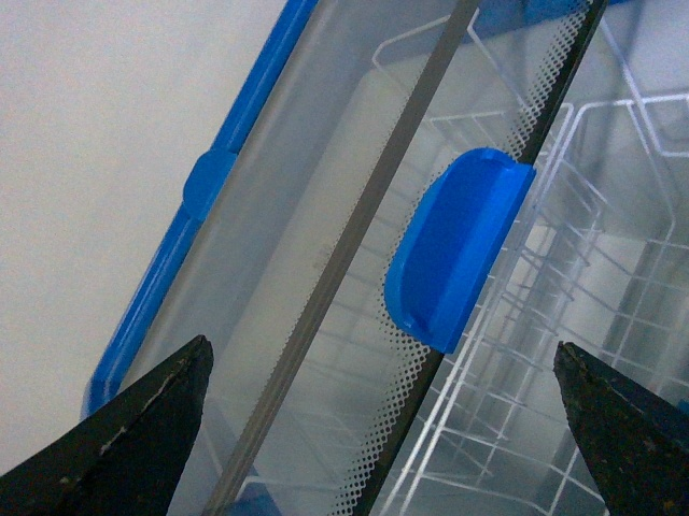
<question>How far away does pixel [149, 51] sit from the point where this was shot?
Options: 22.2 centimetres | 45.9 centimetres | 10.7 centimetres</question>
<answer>45.9 centimetres</answer>
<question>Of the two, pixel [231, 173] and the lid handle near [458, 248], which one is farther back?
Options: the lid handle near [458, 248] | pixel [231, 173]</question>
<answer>pixel [231, 173]</answer>
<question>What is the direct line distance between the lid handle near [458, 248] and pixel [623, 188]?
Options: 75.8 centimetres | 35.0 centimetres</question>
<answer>35.0 centimetres</answer>
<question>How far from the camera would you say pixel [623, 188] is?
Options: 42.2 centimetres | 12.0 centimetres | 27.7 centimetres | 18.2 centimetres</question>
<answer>42.2 centimetres</answer>
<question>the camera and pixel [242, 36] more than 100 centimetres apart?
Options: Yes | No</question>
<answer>No</answer>
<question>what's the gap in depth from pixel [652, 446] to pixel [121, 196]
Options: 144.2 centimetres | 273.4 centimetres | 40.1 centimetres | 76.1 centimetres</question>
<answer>40.1 centimetres</answer>
